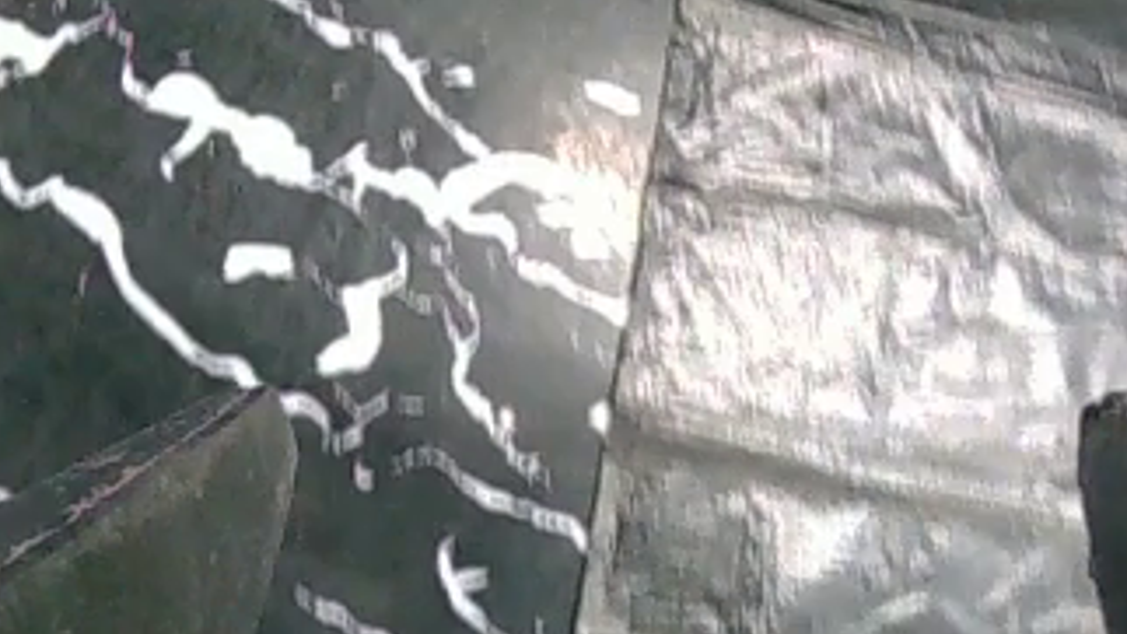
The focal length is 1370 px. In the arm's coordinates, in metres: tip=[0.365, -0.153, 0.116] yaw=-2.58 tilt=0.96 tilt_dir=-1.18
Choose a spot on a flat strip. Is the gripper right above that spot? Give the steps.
Flat strip: pixel (932, 278)
Where the gripper would land: (546, 399)
Error right in the image ≈ 0.075 m
Error up in the image ≈ 0.024 m
Image right, in the arm's axes = (cos(yaw), sin(yaw)) = (cos(-2.58), sin(-2.58)) = (-0.846, -0.533)
Image up, in the arm's axes = (-sin(yaw), cos(yaw)) = (0.533, -0.846)
Move = error right × image right + error up × image up = 0.075 × (-0.846, -0.533) + 0.024 × (0.533, -0.846) = (-0.051, -0.060) m
New position = tip + move = (0.365, -0.153) + (-0.051, -0.060) = (0.314, -0.213) m
Length of the move = √((-0.051)² + (-0.060)²) = 0.079 m
Lined up (within 0.02 m)? 0.079 ≥ 0.02, so no
